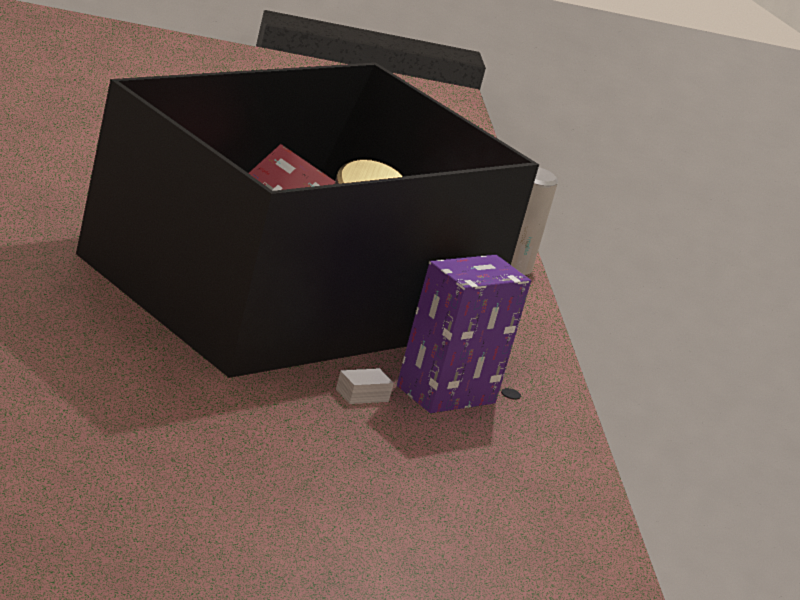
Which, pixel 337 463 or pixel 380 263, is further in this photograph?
pixel 380 263

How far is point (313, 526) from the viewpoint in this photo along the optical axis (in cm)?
222.5

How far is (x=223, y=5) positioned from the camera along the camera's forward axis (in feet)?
21.340

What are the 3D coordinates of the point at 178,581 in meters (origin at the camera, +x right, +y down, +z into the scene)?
(-0.201, 0.256, 2.081)

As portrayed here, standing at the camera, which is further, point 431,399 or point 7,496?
point 431,399

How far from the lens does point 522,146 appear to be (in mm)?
6045

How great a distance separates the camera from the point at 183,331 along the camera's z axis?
8.241 feet

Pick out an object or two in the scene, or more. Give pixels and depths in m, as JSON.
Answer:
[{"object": "block", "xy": [364, 386], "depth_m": 2.473}]

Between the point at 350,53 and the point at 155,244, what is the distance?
132.49 inches

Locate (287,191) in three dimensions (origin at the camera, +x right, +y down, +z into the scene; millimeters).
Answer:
(-117, -113, 2387)

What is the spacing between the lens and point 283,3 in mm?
6651

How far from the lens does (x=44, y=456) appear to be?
222.3 centimetres

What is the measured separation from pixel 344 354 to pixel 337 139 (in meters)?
0.373

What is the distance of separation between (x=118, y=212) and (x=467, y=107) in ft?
3.174

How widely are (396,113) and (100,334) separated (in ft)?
1.717

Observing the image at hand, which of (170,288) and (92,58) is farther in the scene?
(92,58)

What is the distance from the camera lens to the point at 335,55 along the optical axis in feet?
19.172

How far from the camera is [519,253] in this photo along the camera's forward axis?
2877 millimetres
